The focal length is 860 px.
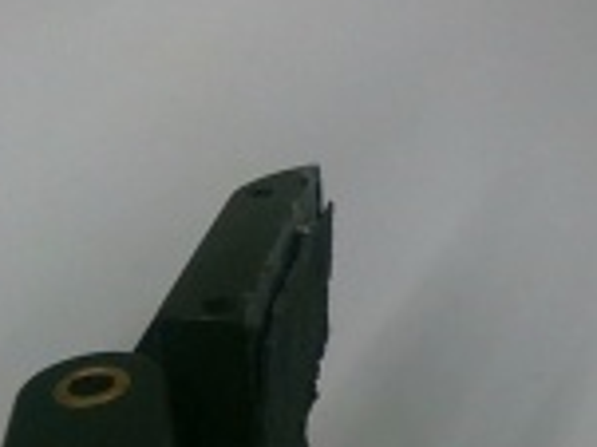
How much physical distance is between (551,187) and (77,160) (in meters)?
0.11

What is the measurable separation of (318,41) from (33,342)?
10.3 centimetres

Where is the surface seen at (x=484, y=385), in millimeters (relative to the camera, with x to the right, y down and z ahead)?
(40, 35, 181)

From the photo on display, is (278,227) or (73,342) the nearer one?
(278,227)

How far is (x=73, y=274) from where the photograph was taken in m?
0.20

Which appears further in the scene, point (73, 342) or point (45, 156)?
point (45, 156)

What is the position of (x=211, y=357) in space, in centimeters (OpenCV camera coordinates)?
(-0.7, 1.1, 7.6)

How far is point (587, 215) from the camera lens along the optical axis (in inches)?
7.97

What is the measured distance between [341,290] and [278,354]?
0.11 meters

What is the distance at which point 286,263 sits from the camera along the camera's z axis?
0.09 m

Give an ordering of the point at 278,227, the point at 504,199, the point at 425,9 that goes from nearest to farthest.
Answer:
the point at 278,227 → the point at 504,199 → the point at 425,9

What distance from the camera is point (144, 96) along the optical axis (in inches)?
8.65

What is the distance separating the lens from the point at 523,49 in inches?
9.02

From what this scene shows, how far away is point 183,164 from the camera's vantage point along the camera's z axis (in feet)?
0.69

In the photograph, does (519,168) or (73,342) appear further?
(519,168)

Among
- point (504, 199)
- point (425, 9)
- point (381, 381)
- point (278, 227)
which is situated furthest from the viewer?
point (425, 9)

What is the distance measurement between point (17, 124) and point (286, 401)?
0.15 meters

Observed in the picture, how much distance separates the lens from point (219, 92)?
8.67 inches

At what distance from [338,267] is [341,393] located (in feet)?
0.10

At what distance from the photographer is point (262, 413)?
0.08 m

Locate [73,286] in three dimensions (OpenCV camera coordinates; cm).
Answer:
(-4.7, 1.3, 19.4)

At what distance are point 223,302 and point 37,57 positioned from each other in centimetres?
16.6

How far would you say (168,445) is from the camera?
2.62 inches
